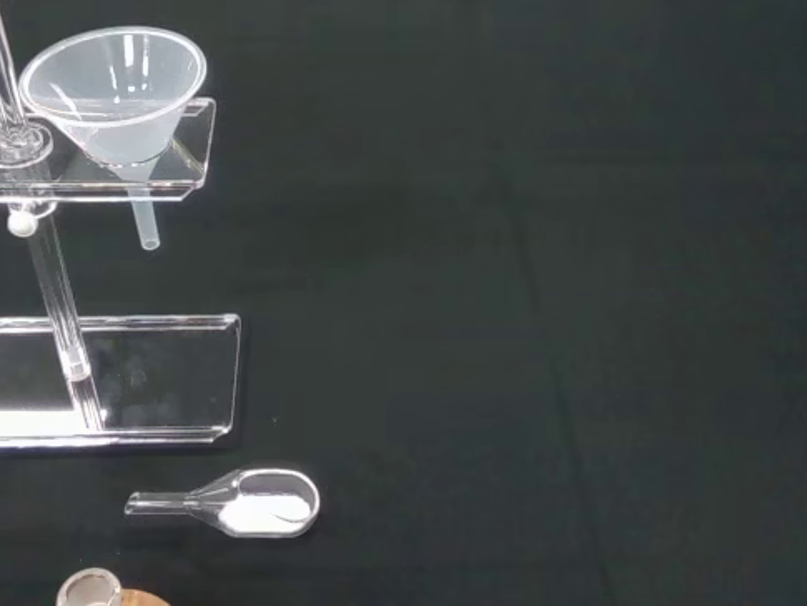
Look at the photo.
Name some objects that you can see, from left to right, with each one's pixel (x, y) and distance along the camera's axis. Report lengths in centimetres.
translucent plastic funnel: [120, 94], 52.8 cm
clear plastic scoop: [263, 501], 56.5 cm

